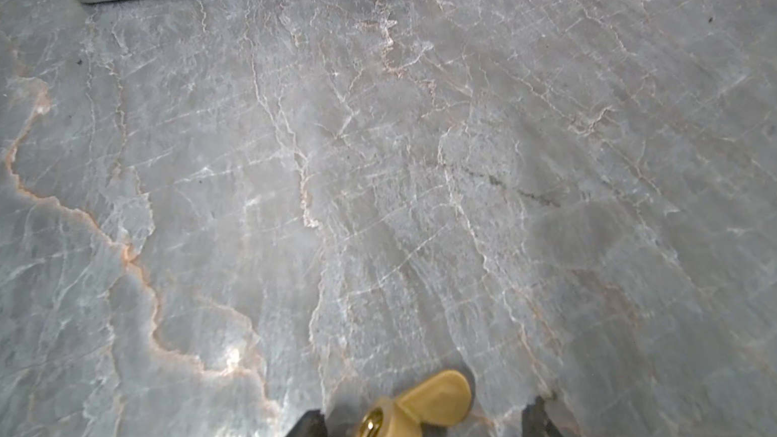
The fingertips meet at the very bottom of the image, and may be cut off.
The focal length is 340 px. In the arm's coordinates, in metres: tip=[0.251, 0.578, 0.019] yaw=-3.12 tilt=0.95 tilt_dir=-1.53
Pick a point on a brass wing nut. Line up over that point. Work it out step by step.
Brass wing nut: at (434, 403)
Where the gripper would land: (414, 431)
Error right in the picture ≈ 0.005 m
Error up in the picture ≈ 0.006 m
Picture right, in the arm's axes = (cos(yaw), sin(yaw)) = (cos(-3.12), sin(-3.12)) = (-1.000, -0.022)
Picture up, in the arm's axes = (-sin(yaw), cos(yaw)) = (0.022, -1.000)
Move = error right × picture right + error up × picture up = 0.005 × (-1.000, -0.022) + 0.006 × (0.022, -1.000) = (-0.005, -0.006) m
Goal = tip + move = (0.251, 0.578) + (-0.005, -0.006) = (0.246, 0.572) m
Distance to move = √((-0.005)² + (-0.006)²) = 0.008 m
Lined up before the move (within 0.02 m)? 0.008 < 0.02, so yes
